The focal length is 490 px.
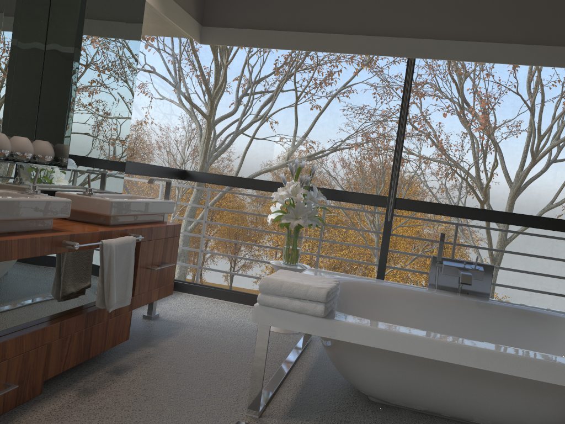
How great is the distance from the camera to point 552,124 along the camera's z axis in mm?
14148

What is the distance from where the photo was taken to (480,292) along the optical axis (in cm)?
325

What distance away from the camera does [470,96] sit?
5.62 m

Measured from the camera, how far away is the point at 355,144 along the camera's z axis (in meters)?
14.4

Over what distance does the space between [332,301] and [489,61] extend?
2497mm

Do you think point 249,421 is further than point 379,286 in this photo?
No

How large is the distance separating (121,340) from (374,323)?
146 cm

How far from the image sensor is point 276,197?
11.4 feet

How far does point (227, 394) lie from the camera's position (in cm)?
239

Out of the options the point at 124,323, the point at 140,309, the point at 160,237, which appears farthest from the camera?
the point at 140,309

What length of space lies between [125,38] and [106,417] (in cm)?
229

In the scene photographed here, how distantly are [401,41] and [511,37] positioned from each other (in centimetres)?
80

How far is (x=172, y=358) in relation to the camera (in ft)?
9.07

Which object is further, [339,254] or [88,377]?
[339,254]

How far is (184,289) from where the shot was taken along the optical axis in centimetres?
435

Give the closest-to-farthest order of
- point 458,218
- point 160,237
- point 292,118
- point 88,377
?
point 88,377
point 160,237
point 292,118
point 458,218

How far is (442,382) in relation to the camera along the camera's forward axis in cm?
226

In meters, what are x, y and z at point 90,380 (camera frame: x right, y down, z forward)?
(-0.92, 0.83, 2.35)

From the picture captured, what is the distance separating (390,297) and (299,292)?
1227 mm

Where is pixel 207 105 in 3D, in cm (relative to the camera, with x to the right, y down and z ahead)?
(-295, -399, 1916)

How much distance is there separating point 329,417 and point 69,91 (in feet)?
7.29

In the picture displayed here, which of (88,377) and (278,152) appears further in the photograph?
(278,152)

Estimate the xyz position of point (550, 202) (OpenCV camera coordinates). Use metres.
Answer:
(8.59, -0.13, 15.66)
